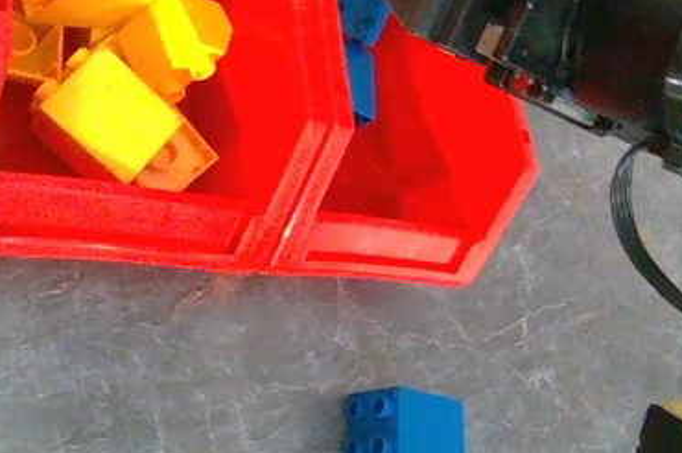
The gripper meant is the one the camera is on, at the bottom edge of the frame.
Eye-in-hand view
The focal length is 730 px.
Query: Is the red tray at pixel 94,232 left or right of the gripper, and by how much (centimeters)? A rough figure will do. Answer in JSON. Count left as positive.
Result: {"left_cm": 6}
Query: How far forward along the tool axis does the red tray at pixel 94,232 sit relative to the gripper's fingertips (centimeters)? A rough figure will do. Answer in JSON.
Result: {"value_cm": 13}
